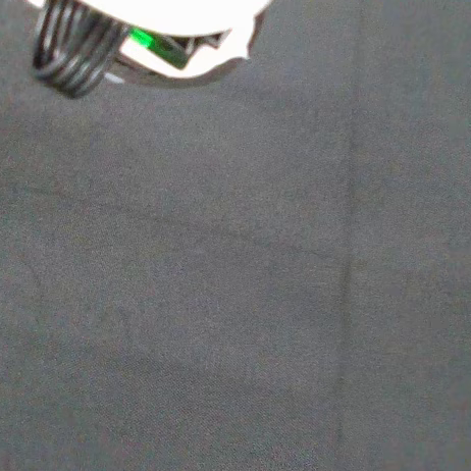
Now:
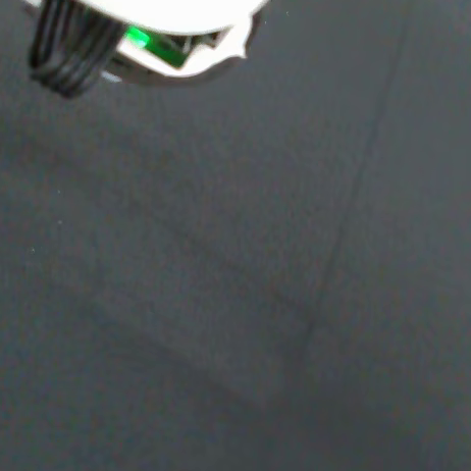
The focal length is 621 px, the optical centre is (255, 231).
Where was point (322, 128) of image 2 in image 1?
[292, 37]
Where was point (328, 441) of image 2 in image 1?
[417, 410]
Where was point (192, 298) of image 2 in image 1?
[175, 286]
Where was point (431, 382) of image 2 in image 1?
out of view
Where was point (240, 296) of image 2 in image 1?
[239, 265]
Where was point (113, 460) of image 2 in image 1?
out of view
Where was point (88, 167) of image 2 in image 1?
out of view
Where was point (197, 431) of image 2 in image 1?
[227, 452]
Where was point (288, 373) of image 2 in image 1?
[333, 340]
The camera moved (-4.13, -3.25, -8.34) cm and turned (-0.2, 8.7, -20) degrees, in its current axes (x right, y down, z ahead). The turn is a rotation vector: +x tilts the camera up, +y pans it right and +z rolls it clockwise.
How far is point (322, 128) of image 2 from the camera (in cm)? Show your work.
In image 1: (292, 37)
Lens distortion: small
Without the rotation = (292, 37) rotated by (0.2, -8.7, 20) degrees = (264, 44)
Disparity in y = 44 - 128 = -84 px
Pixels from centre = 44 - 231 = -187 px
Depth = (focal length * move down - pixels from centre * move ahead) / disparity = (621 * (-3.25) - (-187) * (-8.34)) / (-84) = (-2018.25 - 1559.58) / (-84) = -3577.83 / (-84) = 42.6 cm
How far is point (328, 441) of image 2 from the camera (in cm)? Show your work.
In image 1: (417, 410)
Lens distortion: small
Without the rotation = (417, 410) rotated by (0.2, -8.7, 20) degrees = (253, 432)
Disparity in x = 253 - 328 = -75 px
Pixels from centre = 253 - 255 = -2 px
Depth = (focal length * move right - pixels from centre * move ahead) / disparity = (621 * (-4.13) - (-2) * (-8.34)) / (-75) = (-2564.73 - 16.68) / (-75) = -2581.41 / (-75) = 34.4 cm
